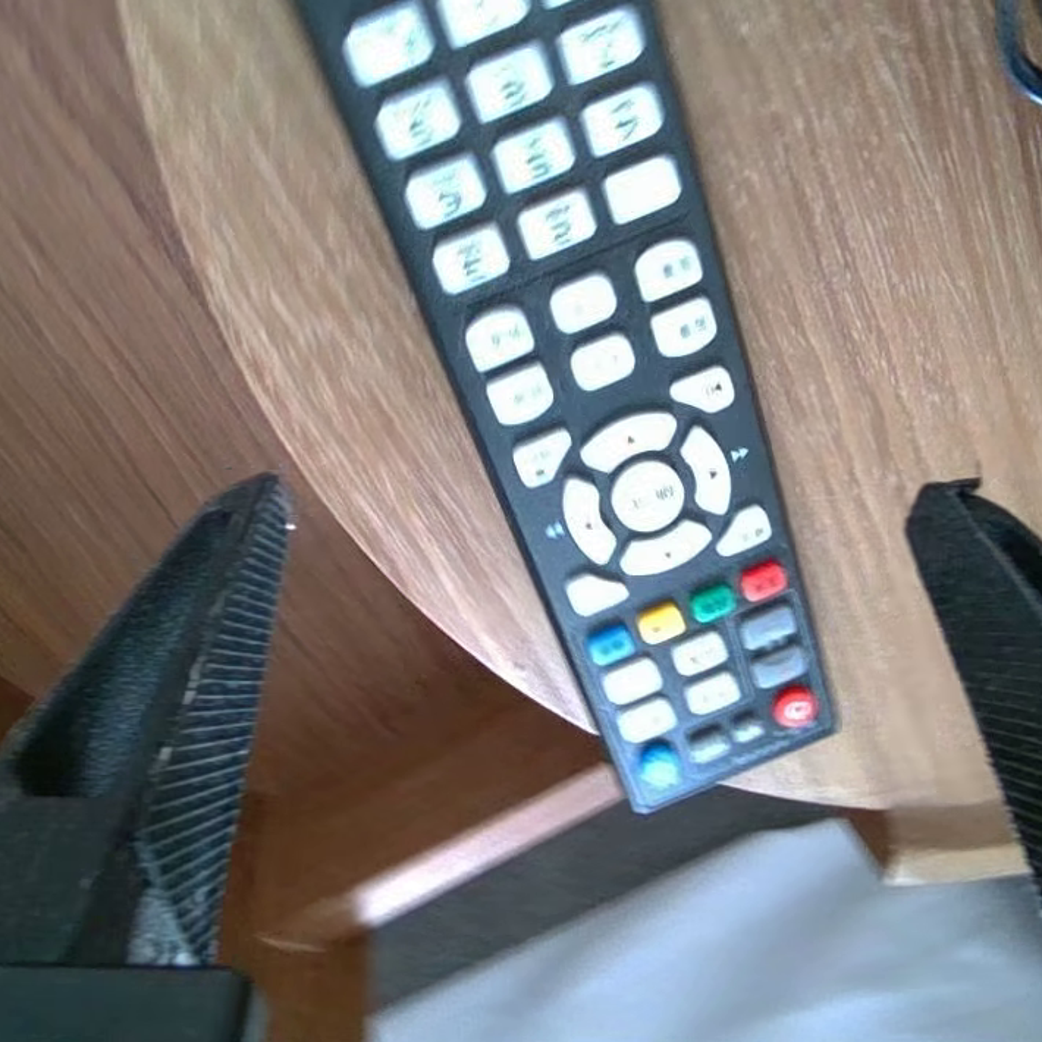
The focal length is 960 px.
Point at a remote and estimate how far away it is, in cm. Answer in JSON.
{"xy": [509, 112], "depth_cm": 15.1}
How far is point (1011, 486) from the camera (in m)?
0.206
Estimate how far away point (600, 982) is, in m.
0.567
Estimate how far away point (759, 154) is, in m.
0.170
